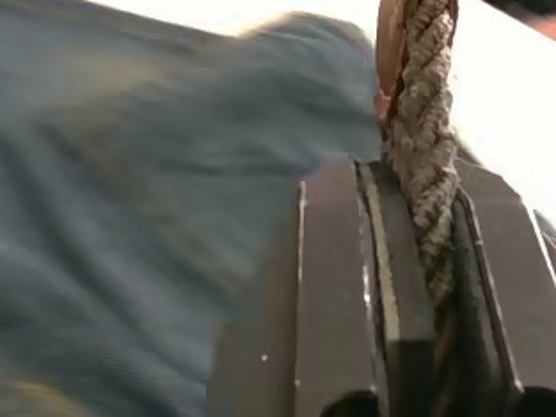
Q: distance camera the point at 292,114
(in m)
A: Maybe 0.305 m.
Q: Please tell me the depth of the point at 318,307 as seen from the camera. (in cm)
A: Its depth is about 6.1 cm.
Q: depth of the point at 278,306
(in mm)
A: I'd estimate 65 mm.
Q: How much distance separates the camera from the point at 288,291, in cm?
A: It's roughly 6.6 cm from the lens.
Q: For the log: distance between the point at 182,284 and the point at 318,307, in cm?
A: I'd say 17.9 cm.
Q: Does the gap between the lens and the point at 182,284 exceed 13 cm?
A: yep
